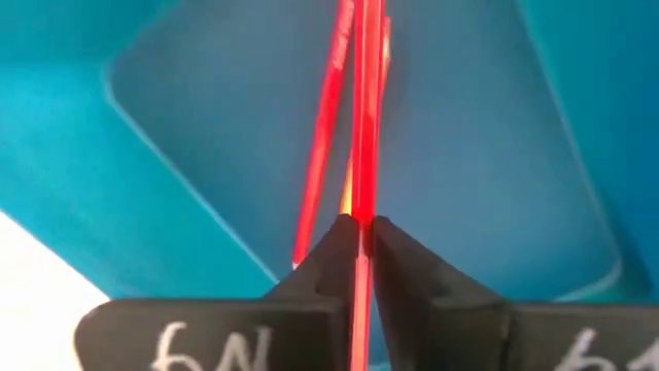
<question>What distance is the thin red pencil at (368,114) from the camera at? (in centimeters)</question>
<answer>9.0</answer>
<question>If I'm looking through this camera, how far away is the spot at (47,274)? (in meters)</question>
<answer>0.207</answer>
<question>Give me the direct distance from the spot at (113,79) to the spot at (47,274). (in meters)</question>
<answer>0.143</answer>
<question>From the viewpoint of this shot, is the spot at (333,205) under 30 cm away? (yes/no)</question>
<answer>Yes</answer>
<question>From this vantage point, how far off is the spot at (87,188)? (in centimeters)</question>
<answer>12.4</answer>
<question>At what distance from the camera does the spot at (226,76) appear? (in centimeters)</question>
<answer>14.7</answer>
